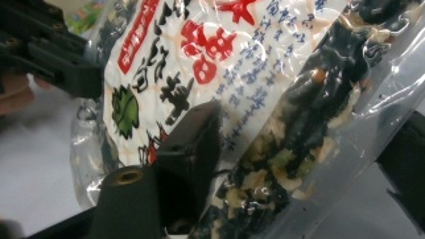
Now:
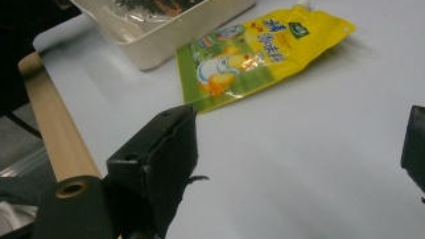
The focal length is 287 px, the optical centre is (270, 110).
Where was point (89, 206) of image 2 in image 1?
on the gripper
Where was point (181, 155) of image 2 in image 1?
on the gripper
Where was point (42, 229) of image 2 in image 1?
on the gripper
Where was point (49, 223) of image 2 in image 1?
on the gripper
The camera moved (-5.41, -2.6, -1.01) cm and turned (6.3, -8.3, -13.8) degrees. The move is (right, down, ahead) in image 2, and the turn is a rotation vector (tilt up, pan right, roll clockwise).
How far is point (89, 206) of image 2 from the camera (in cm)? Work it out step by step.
Match in image 1: it moves with the camera, so can't triangulate
Depth: about 5.8 cm
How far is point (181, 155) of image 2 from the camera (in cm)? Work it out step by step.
Match in image 1: it moves with the camera, so can't triangulate
Depth: about 8.3 cm
